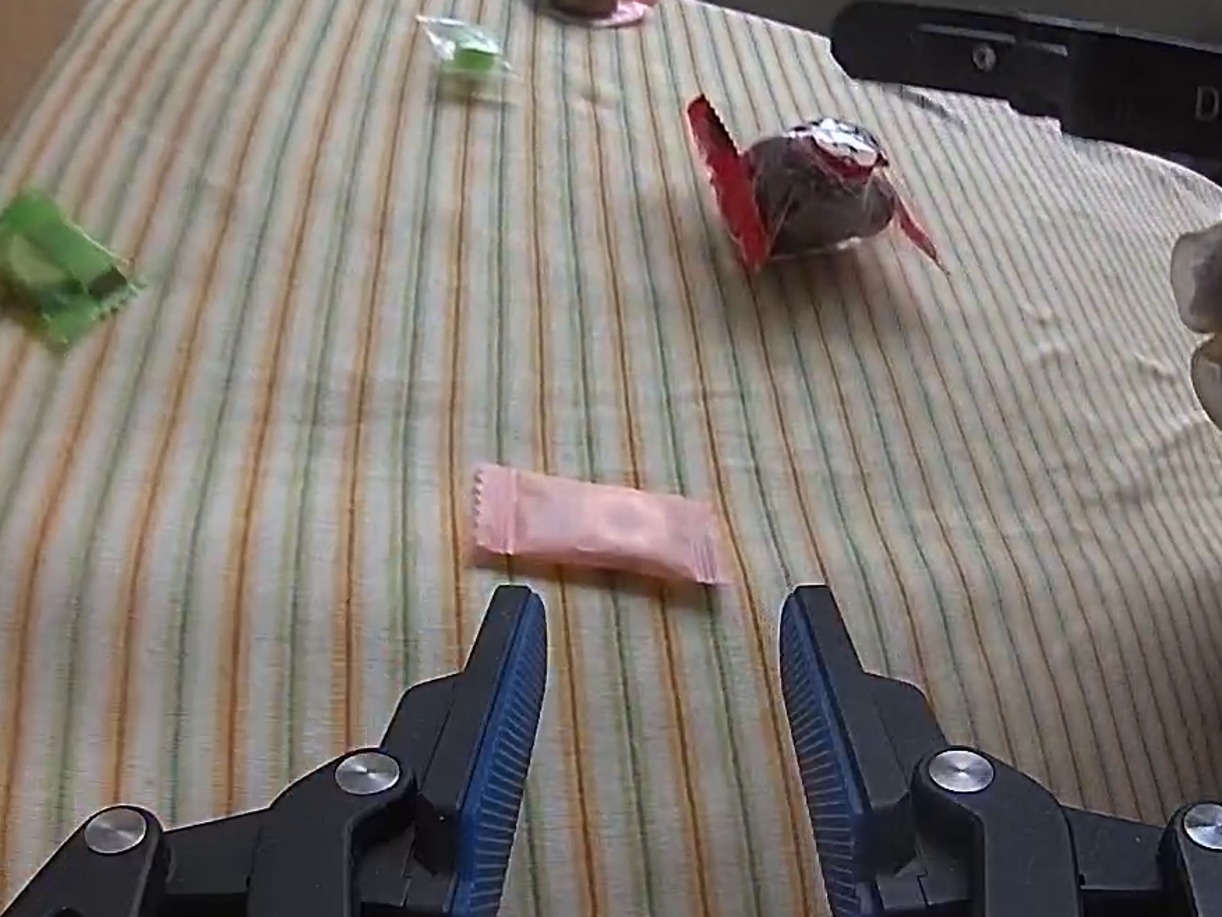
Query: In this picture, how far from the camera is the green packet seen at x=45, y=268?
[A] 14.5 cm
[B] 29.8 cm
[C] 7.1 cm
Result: A
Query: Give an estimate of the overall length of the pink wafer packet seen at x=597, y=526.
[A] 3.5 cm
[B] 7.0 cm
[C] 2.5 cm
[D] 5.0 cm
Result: D
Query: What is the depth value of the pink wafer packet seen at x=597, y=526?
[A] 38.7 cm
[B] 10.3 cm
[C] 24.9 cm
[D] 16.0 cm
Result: D
